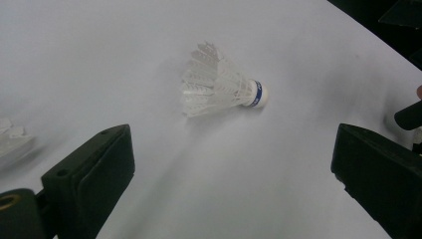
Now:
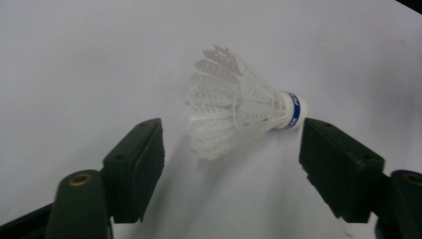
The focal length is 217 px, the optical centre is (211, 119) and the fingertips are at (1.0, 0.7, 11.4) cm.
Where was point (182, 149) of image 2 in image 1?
[176, 112]
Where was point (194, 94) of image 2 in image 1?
[188, 75]
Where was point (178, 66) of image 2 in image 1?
[178, 54]
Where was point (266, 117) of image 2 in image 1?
[235, 95]
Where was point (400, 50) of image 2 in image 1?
[354, 62]
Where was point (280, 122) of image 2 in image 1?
[246, 100]
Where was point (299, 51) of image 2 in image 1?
[272, 53]
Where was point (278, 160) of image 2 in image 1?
[244, 129]
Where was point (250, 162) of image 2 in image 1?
[224, 127]
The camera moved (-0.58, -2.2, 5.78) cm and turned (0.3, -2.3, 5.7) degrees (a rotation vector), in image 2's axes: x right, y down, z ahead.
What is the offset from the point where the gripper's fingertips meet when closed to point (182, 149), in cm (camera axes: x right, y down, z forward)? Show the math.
Same point in image 1: (176, 112)
Lens distortion: small
With the camera's turn undone = (176, 112) rotated by (-0.3, 2.3, -5.7) degrees = (184, 116)
Disparity in y = 116 − 149 = -33 px
Pixels from centre = 116 − 119 = -3 px
Depth = (focal length × move down − pixels from centre × move ahead) ÷ disparity = (217 × (-2.2) − (-3) × 5.78) ÷ (-33) = (-477.4 − (-17.34)) ÷ (-33) = -460.06 ÷ (-33) = 13.9 cm
Right of the camera = (x − centre x) × depth ÷ focal length = (182 − 211) × 13.9 ÷ 217 = -1.9 cm
Down from the camera = (y − centre y) × depth ÷ focal length = (149 − 119) × 13.9 ÷ 217 = 1.9 cm
From the fingertips = (right, down, depth) − fingertips = (-1.9, 1.9, 13.9) − (1.0, 0.7, 11.4) = (-2.9, 1.2, 2.5) cm
Would the fingertips close on that exact spot? no
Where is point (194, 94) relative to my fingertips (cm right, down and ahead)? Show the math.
Same point in image 1: (188, 75)
Lens distortion: small
With the camera's turn undone = (188, 75) rotated by (-0.3, 2.3, -5.7) degrees = (193, 78)
Disparity in y = 78 − 94 = -16 px
Pixels from centre = 78 − 119 = -41 px
Depth = (focal length × move down − pixels from centre × move ahead) ÷ disparity = (217 × (-2.2) − (-41) × 5.78) ÷ (-16) = (-477.4 − (-236.98)) ÷ (-16) = -240.42 ÷ (-16) = 15.0 cm
Right of the camera = (x − centre x) × depth ÷ focal length = (194 − 211) × 15.0 ÷ 217 = -1.2 cm
Down from the camera = (y − centre y) × depth ÷ focal length = (94 − 119) × 15.0 ÷ 217 = -1.7 cm
From the fingertips = (right, down, depth) − fingertips = (-1.2, -1.7, 15.0) − (1.0, 0.7, 11.4) = (-2.2, -2.4, 3.6) cm
Would the fingertips close on that exact spot? no
